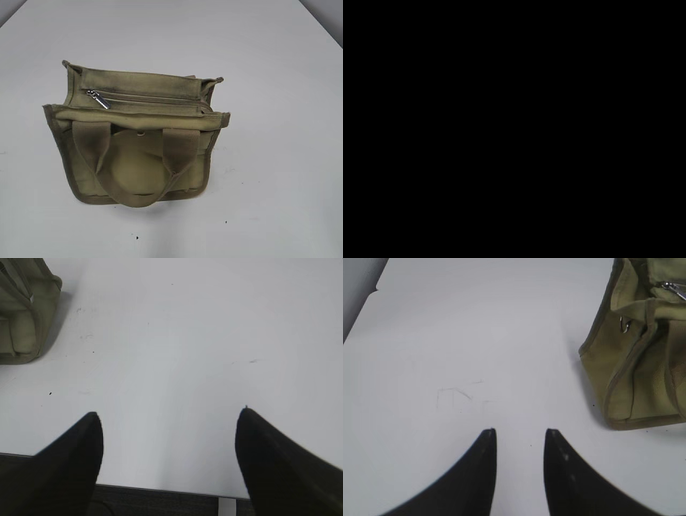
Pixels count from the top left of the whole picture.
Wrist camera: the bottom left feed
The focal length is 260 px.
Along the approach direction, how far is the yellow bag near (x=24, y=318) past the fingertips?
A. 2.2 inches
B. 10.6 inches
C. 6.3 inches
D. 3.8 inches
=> B
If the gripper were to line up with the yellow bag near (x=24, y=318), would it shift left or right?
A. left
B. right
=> A
